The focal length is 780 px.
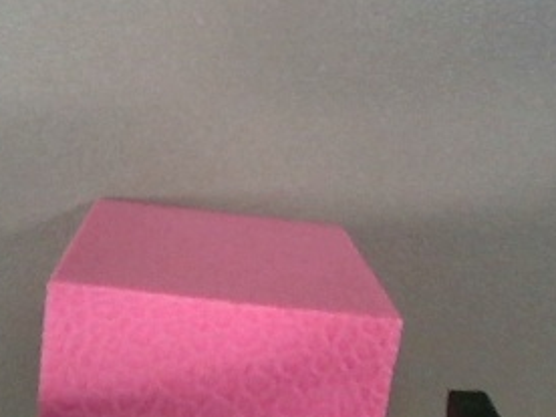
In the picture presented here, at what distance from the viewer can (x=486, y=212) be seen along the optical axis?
0.623 feet

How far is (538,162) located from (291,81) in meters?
0.063

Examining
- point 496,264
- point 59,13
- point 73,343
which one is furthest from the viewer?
point 496,264

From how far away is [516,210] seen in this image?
0.625 feet

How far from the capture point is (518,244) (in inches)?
7.58

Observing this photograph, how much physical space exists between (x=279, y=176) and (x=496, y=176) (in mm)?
52

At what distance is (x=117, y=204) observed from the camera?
0.177m

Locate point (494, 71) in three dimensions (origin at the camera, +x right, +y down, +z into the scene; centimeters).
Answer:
(5.1, -3.2, 18.2)

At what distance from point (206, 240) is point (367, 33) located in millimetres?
61

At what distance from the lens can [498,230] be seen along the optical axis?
19.1 centimetres

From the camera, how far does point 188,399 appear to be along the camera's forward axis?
5.18 inches

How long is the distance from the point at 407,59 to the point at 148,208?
69 mm

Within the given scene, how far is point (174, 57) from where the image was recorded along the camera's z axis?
17.5 centimetres

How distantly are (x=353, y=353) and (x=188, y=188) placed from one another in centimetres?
6.7

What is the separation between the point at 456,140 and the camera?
18.5 cm

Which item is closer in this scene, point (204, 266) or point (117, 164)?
point (204, 266)

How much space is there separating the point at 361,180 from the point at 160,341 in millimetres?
74

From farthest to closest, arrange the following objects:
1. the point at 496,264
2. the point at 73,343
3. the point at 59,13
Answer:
the point at 496,264, the point at 59,13, the point at 73,343

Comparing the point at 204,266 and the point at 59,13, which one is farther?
the point at 59,13

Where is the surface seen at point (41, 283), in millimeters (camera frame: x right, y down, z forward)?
(-56, 17, 186)

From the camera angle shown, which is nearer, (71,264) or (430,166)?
(71,264)

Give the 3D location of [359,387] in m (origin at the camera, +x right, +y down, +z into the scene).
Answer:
(0.013, 0.029, 0.133)

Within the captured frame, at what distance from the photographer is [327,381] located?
0.133 metres
